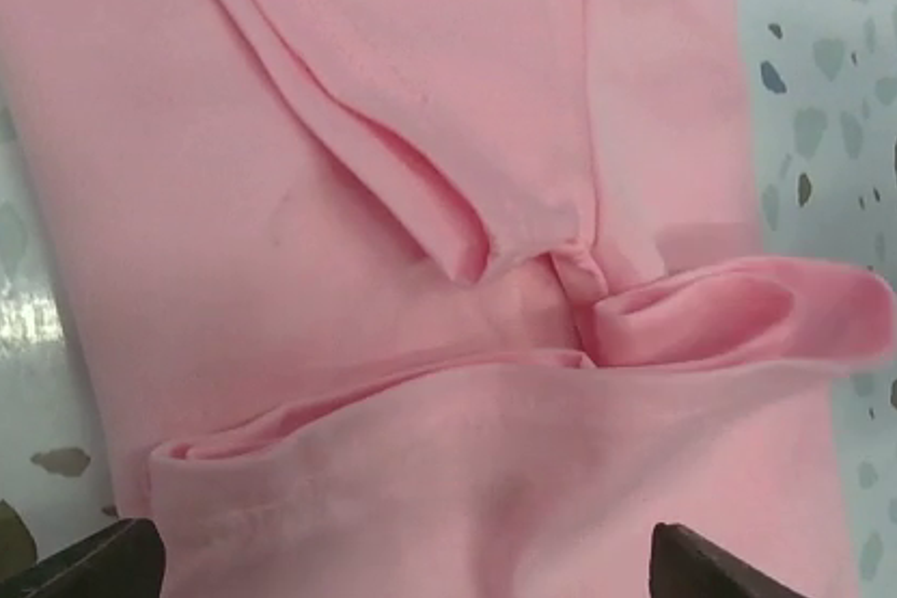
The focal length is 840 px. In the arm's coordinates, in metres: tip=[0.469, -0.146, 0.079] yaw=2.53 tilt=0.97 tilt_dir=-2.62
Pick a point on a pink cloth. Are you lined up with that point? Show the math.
Pink cloth: pixel (389, 152)
Spot straight below the gripper: (302, 512)
Error right in the image ≈ 0.024 m
Error up in the image ≈ 0.085 m
Image right, in the arm's axes = (cos(yaw), sin(yaw)) = (cos(2.53), sin(2.53)) = (-0.819, 0.574)
Image up, in the arm's axes = (-sin(yaw), cos(yaw)) = (-0.574, -0.819)
Move = error right × image right + error up × image up = 0.024 × (-0.819, 0.574) + 0.085 × (-0.574, -0.819) = (-0.068, -0.056) m
Target = tip + move = (0.469, -0.146) + (-0.068, -0.056) = (0.401, -0.202) m
Length of the move = √((-0.068)² + (-0.056)²) = 0.088 m
Lined up (within 0.02 m)? 0.088 ≥ 0.02, so no
